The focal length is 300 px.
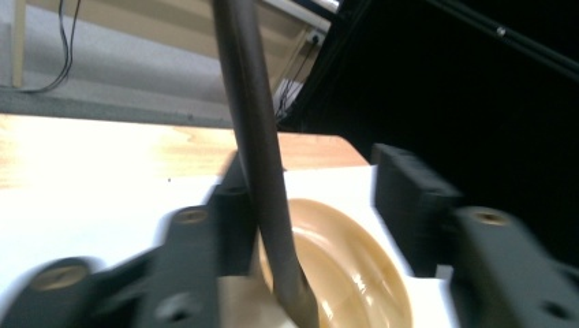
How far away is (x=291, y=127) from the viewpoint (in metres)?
1.540

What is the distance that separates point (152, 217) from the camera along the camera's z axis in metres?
0.216

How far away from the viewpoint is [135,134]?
0.300m

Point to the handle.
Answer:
(256,144)

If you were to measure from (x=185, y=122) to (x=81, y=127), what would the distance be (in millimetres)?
1324

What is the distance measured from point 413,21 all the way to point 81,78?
149.9 centimetres

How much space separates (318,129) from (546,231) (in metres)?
0.947

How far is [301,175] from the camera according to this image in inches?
14.51

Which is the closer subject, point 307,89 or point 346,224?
point 346,224

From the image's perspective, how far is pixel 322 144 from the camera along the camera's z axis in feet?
1.692

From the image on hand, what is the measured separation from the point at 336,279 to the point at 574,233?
3.493 feet

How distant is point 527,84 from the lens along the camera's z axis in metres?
0.907

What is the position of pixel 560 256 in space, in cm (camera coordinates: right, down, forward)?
(80.5, 27.3, 87.4)

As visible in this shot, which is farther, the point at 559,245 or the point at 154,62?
the point at 154,62

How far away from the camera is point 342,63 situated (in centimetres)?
135.4

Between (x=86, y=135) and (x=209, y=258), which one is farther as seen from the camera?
(x=86, y=135)

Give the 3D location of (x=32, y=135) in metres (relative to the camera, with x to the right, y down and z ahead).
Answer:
(-0.209, -0.023, 0.238)

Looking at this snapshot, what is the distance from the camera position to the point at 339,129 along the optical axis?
4.600 feet
